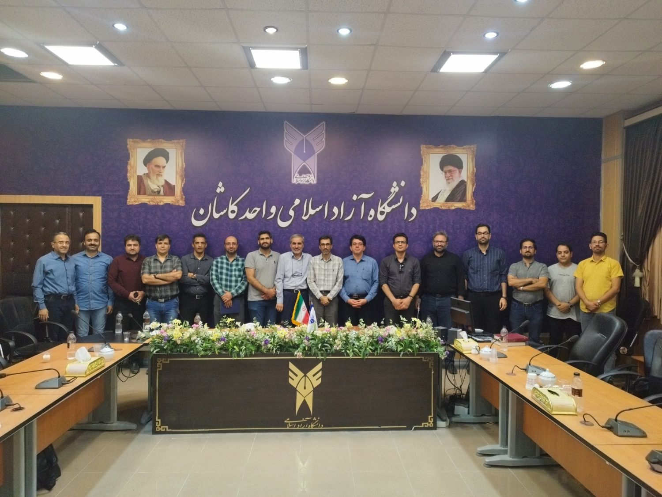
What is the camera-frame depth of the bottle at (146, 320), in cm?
469.6
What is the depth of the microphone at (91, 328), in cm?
400.3
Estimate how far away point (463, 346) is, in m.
4.063
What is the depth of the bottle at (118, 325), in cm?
459.4
